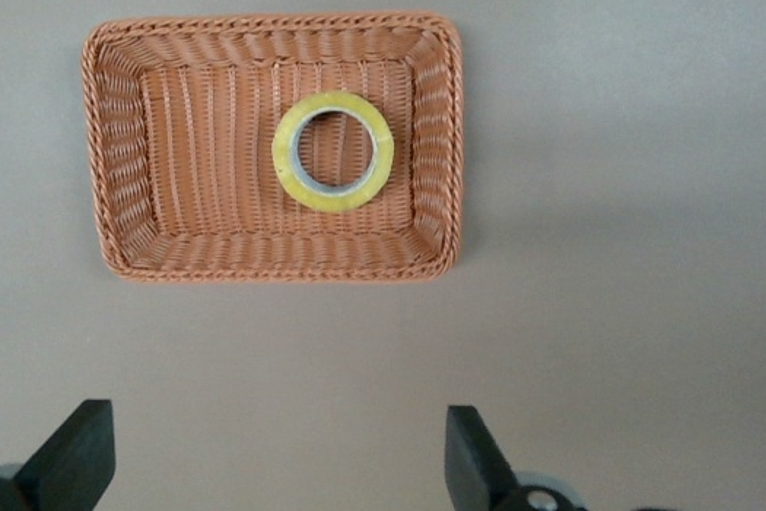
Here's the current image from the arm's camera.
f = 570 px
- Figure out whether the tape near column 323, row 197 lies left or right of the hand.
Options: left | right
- right
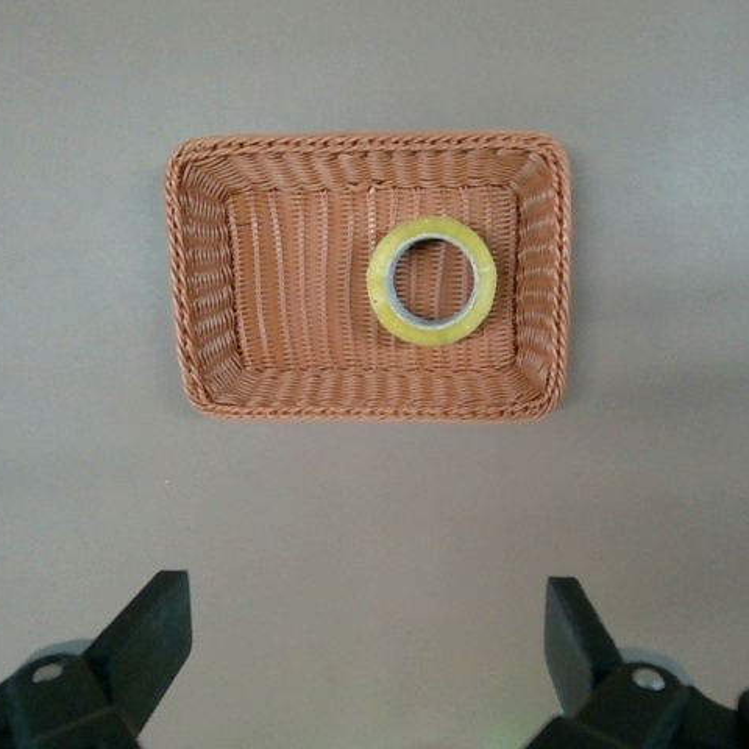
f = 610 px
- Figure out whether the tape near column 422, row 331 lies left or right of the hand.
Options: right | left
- right
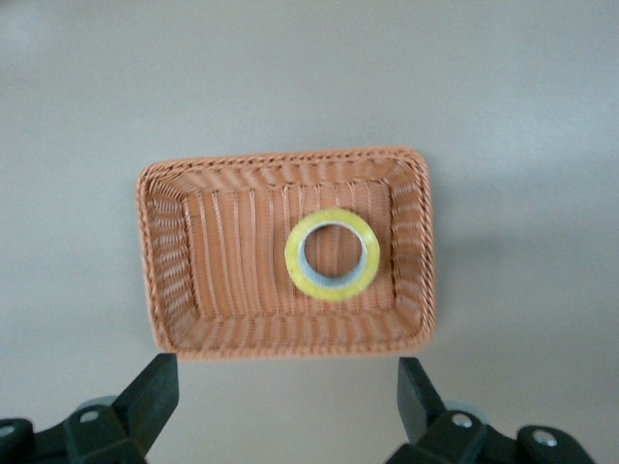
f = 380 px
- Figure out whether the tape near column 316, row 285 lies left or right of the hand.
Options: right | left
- right
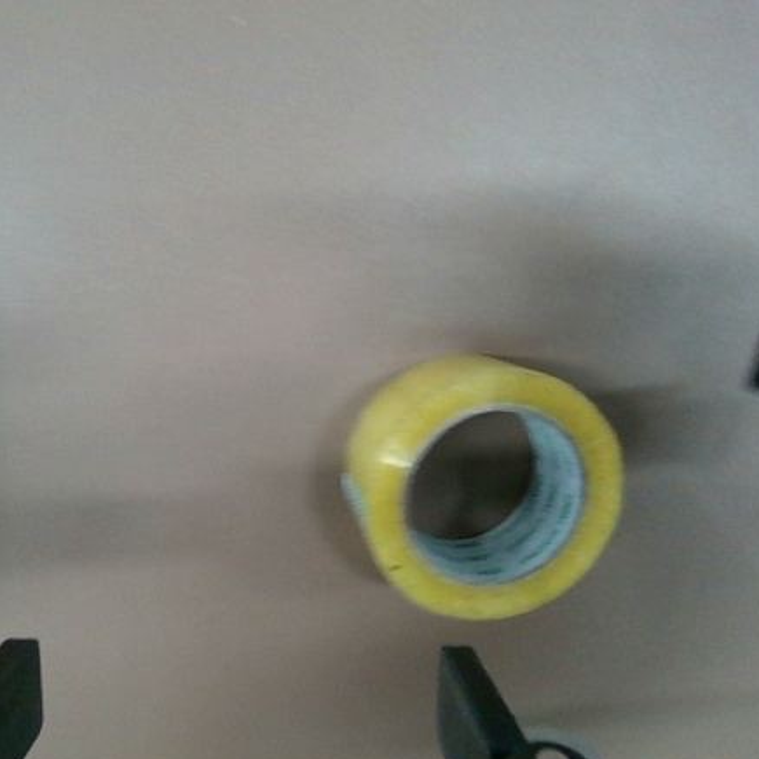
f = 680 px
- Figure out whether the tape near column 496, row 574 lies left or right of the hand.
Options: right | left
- right
